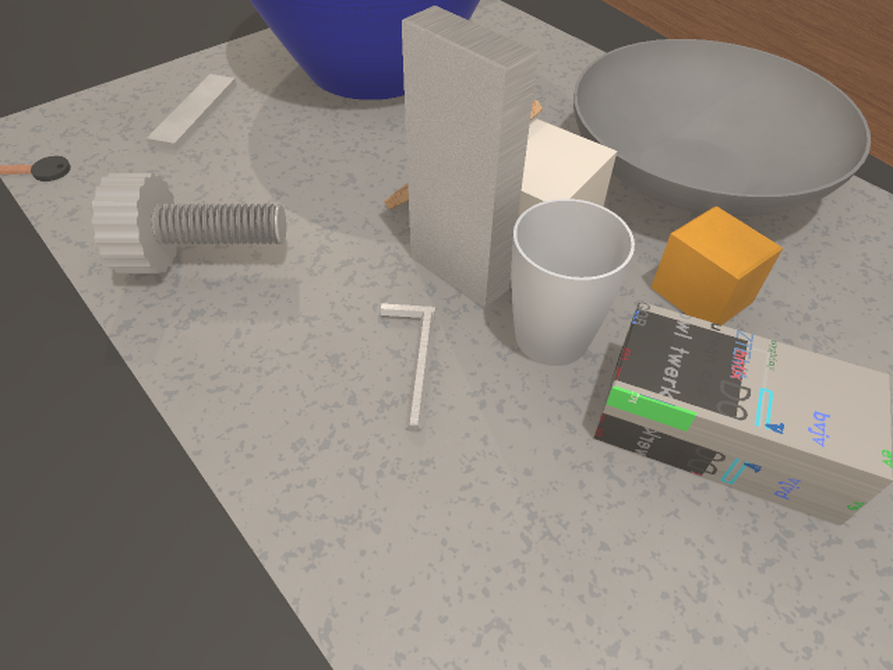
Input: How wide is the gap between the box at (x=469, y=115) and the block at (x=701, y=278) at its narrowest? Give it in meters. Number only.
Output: 0.07
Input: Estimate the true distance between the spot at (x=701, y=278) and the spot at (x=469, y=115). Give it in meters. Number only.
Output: 0.13
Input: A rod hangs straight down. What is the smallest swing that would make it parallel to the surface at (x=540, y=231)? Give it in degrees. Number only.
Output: 4
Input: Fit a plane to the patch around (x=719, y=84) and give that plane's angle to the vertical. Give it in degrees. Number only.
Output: 47
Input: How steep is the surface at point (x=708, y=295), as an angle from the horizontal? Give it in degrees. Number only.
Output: 90
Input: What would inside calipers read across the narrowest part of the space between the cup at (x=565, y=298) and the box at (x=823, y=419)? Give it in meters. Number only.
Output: 0.01
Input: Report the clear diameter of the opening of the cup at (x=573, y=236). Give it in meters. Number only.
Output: 0.04
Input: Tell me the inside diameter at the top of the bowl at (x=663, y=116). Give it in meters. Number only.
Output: 0.15
